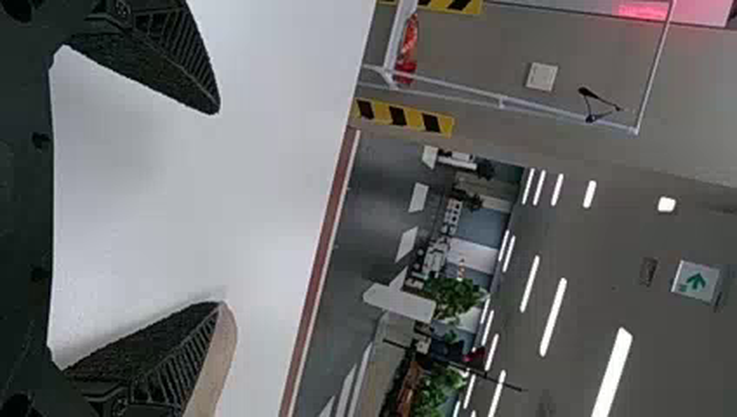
Hey, which is nearer the camera, pixel (430, 209) or pixel (602, 198)? Format: JSON -> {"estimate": "pixel (602, 198)"}
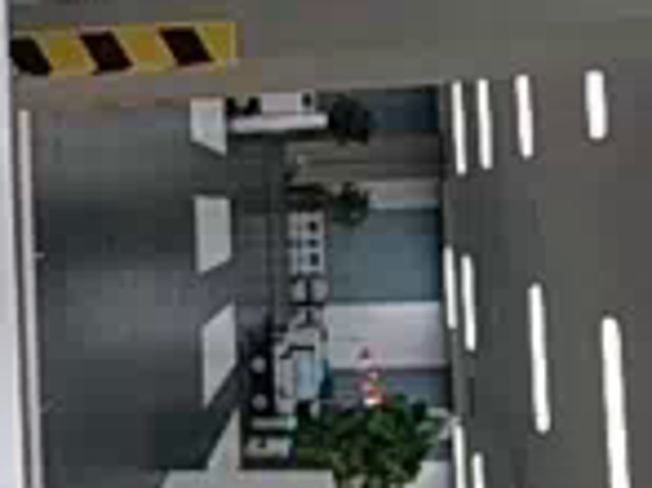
Hey, which is nearer the camera, pixel (19, 206) or pixel (317, 281)? Format: JSON -> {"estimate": "pixel (19, 206)"}
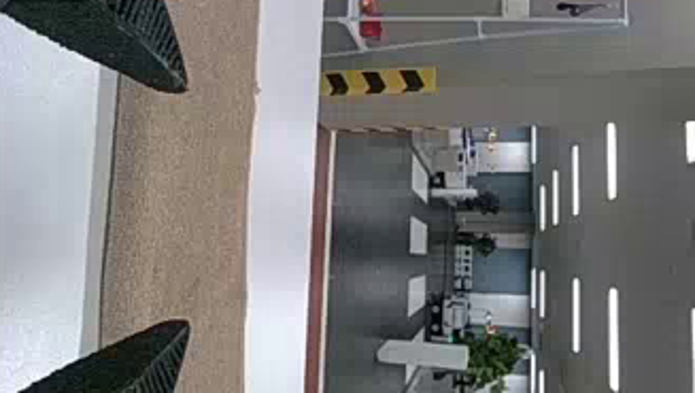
Hey, which is nearer the camera, pixel (668, 281) or pixel (485, 156)? Format: JSON -> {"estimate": "pixel (668, 281)"}
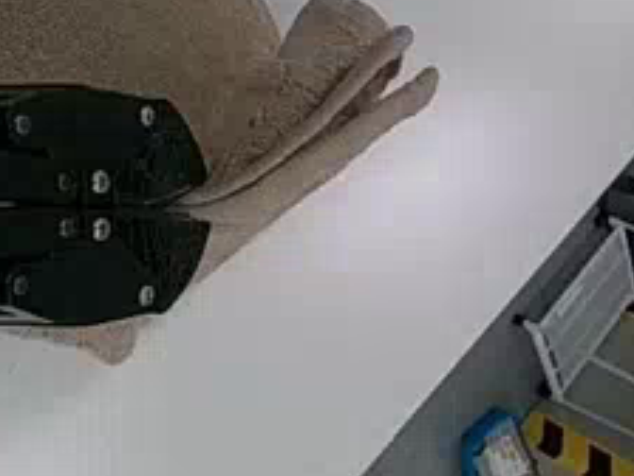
Hey, which is nearer the camera, pixel (239, 426) or pixel (598, 409)? Format: JSON -> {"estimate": "pixel (239, 426)"}
